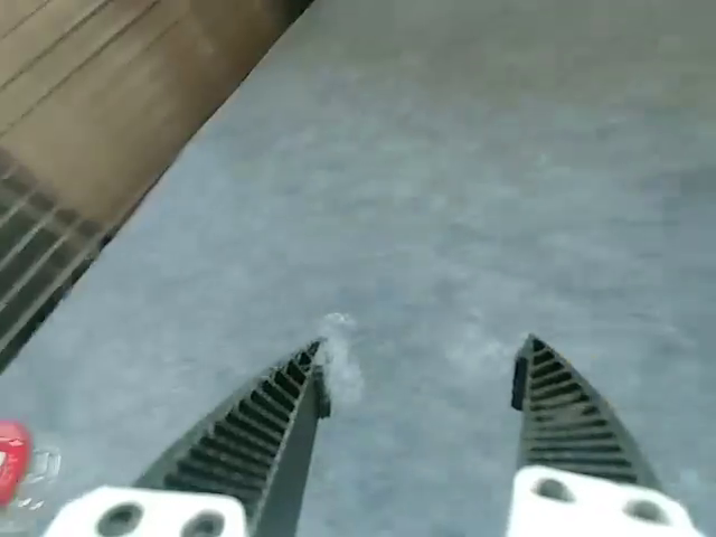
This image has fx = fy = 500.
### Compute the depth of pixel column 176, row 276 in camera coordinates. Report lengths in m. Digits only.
0.376

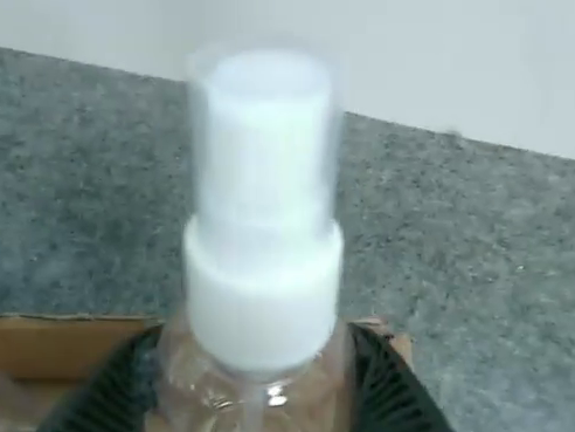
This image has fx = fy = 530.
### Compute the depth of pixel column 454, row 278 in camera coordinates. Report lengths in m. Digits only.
0.211

